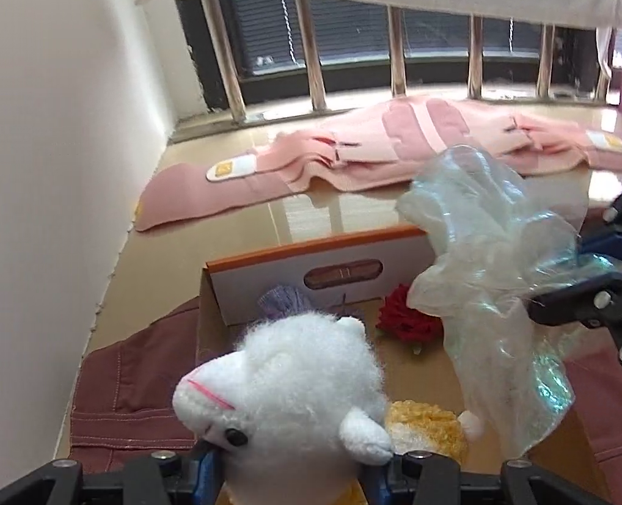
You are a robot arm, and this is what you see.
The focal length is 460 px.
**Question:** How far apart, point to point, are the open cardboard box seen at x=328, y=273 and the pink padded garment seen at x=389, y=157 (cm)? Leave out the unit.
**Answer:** 26.3

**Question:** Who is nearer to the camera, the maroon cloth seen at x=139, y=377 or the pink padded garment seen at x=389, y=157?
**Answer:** maroon cloth

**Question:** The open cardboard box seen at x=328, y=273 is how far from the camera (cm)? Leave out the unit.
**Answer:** 38.2

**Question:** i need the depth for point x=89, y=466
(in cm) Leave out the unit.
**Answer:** 29.8

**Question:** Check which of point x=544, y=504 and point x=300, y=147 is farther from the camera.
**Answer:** point x=300, y=147

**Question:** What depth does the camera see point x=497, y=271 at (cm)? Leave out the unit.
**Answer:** 16.3

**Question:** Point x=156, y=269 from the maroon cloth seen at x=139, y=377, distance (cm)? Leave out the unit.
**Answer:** 16.2

